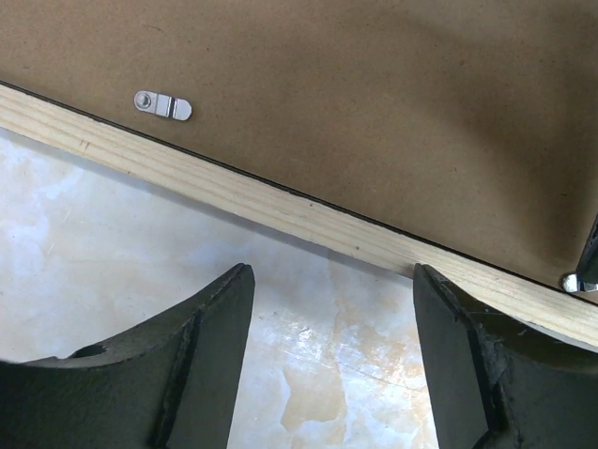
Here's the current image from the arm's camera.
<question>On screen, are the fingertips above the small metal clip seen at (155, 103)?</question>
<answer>no</answer>
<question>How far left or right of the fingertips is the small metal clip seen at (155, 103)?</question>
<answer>left by 67 mm</answer>
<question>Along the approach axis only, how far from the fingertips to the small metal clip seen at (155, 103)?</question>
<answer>~52 mm</answer>
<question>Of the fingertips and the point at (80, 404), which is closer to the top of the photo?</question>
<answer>the fingertips</answer>
